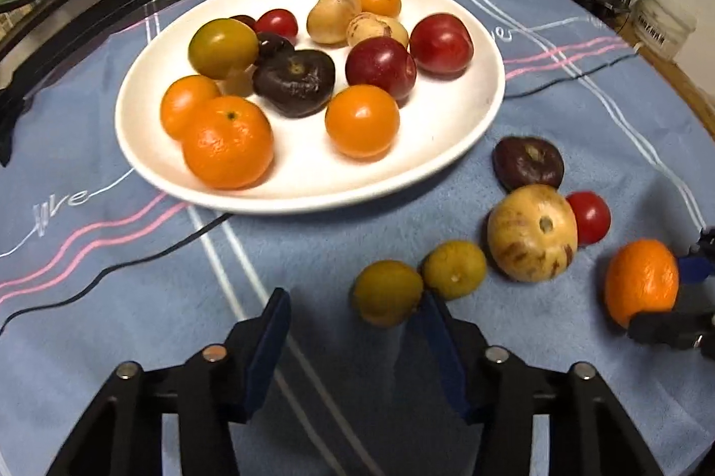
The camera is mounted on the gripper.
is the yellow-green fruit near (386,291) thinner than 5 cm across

yep

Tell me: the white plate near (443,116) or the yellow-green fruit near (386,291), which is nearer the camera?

yellow-green fruit

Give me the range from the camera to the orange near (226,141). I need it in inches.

4.8

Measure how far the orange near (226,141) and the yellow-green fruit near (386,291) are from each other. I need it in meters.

0.090

